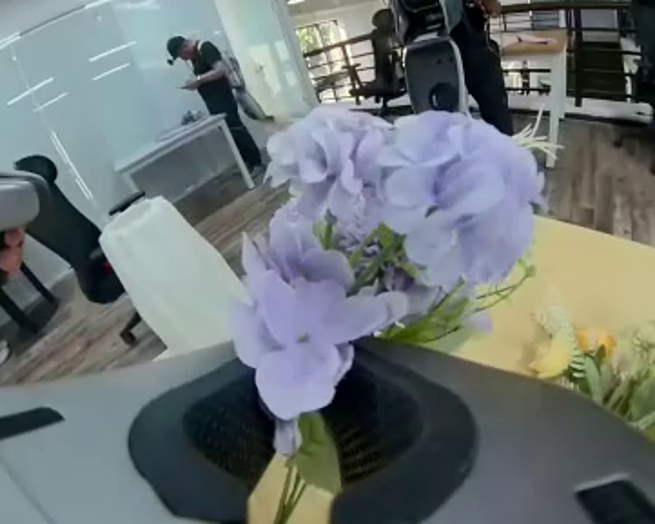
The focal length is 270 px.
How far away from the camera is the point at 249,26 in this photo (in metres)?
2.707

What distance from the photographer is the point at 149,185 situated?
9.111 feet

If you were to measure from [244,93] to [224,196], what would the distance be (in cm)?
116.4

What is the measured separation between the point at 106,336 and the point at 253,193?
1.803 m

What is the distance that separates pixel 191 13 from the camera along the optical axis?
217.4cm

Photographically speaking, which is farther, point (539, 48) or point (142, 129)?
point (142, 129)

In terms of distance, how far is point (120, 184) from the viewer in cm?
258.9

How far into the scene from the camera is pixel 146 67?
2197 mm

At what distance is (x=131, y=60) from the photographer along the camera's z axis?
2060mm

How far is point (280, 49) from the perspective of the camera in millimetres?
3136

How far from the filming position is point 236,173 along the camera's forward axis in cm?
316.1

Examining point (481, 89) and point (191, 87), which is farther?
point (191, 87)

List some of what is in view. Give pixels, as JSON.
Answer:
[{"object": "purple blooms", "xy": [414, 198]}, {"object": "vase", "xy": [169, 271]}]

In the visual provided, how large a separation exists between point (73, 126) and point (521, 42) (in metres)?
4.068

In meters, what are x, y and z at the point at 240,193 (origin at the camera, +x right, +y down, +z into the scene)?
(-0.905, -0.693, 2.701)

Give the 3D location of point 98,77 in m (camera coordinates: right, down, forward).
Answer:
(-2.462, -1.837, 1.931)

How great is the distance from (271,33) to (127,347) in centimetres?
404.1

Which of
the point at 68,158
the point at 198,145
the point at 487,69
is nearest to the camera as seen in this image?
the point at 487,69
